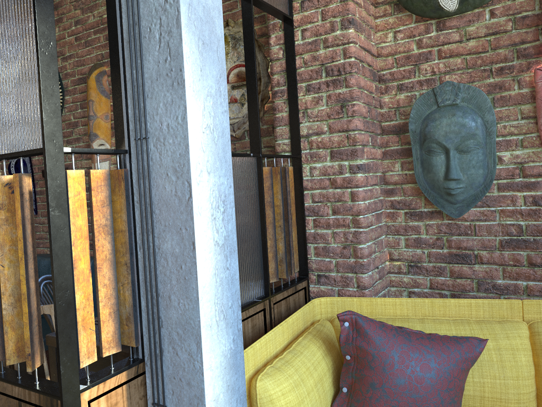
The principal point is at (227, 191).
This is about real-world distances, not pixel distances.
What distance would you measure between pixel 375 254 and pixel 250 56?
1.09 meters

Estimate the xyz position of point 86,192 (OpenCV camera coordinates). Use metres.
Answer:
(-1.12, 0.01, 3.71)

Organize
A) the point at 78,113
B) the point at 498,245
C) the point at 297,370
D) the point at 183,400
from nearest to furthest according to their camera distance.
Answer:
the point at 183,400
the point at 297,370
the point at 498,245
the point at 78,113

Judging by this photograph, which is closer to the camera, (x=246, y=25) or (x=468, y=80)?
(x=246, y=25)

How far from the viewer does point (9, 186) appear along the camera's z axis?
4.06 feet

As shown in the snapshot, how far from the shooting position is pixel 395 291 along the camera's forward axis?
2.41 meters

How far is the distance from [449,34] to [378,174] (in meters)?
0.73

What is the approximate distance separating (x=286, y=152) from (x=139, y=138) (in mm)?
1178

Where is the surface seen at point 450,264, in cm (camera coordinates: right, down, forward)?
(109, 36, 227)

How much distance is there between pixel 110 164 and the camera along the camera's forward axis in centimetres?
354

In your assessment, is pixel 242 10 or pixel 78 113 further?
pixel 78 113

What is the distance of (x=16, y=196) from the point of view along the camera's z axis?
3.83ft

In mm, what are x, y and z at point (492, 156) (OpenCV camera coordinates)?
(1187, -158, 2084)

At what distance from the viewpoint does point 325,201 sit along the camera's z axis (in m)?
2.21

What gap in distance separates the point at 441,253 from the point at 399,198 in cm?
33

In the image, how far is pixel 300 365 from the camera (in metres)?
1.64

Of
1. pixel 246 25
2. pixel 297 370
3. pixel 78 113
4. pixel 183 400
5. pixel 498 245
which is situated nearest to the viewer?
pixel 183 400

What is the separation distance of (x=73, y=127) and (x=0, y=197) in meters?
2.67

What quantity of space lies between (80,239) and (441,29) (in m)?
1.95

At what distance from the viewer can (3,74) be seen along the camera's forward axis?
1.21 m

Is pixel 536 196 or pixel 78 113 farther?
pixel 78 113

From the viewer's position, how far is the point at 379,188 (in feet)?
7.67

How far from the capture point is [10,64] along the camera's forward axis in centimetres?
119
